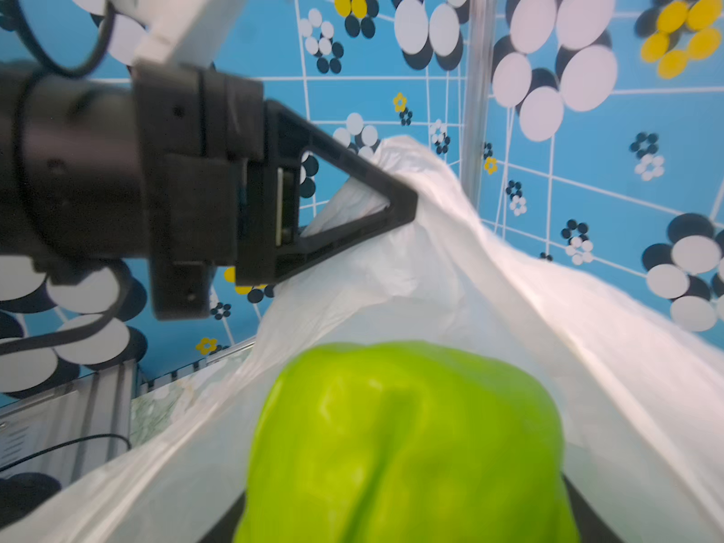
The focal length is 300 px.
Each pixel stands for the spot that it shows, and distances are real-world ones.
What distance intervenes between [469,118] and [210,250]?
0.708 m

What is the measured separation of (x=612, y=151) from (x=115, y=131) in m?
0.630

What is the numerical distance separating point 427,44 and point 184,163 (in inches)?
24.75

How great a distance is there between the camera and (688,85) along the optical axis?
0.354 metres

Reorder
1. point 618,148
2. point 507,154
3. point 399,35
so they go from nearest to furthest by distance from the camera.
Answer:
point 618,148 → point 399,35 → point 507,154

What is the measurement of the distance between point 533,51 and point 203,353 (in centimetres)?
79.9

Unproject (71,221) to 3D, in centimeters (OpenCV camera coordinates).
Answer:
(-8.8, -1.5, 10.8)

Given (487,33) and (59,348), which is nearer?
(59,348)

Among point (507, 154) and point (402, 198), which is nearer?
point (402, 198)

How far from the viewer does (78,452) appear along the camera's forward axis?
41.7 cm

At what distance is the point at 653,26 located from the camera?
14.55 inches

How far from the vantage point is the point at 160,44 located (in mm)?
94

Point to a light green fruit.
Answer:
(406, 447)

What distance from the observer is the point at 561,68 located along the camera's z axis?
49.1 cm

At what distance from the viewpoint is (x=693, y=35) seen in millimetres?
337

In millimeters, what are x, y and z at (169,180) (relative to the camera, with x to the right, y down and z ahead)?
(-50, -23, 89)

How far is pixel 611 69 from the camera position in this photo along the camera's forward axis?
0.427 m

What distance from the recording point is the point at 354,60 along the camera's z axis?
51.1cm
